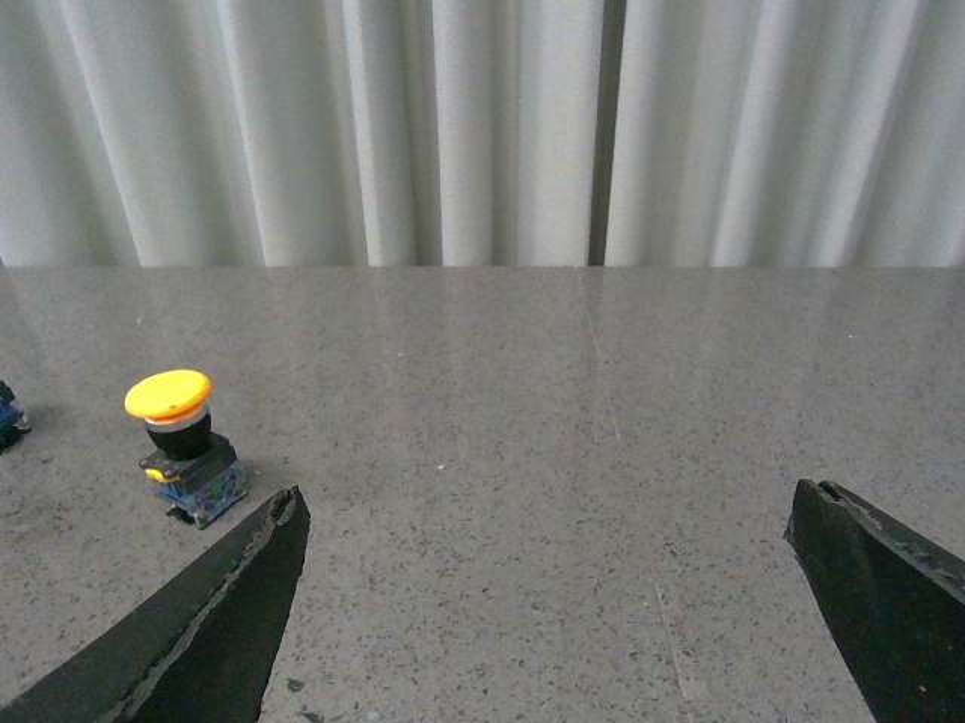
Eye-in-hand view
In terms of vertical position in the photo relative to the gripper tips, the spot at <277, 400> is further up.
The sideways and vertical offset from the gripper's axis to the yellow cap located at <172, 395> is 157 millimetres to the left and 85 millimetres down.
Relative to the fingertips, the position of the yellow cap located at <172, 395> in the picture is higher.
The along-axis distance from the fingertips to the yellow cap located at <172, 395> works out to 165 millimetres.
